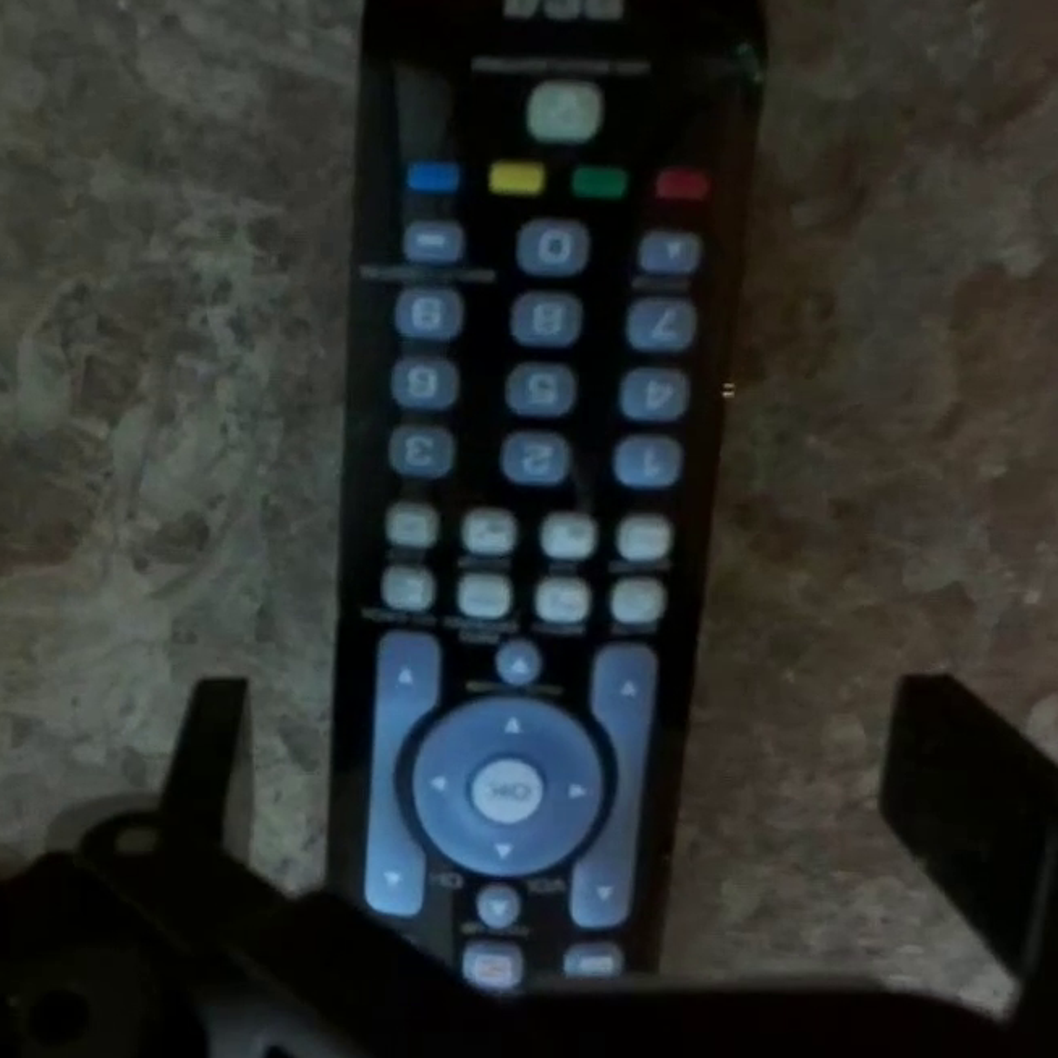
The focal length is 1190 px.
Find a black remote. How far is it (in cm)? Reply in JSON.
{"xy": [558, 89], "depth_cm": 12.1}
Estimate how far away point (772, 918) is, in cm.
18.5
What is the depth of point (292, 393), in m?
0.170
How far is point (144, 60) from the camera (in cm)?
16.2
